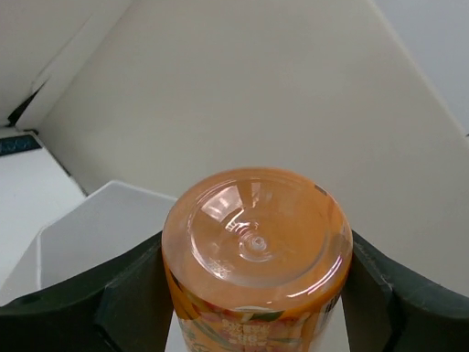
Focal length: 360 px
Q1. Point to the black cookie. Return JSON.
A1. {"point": null}

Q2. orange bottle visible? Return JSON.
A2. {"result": true}

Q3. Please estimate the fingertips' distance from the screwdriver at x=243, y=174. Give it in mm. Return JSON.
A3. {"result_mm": null}

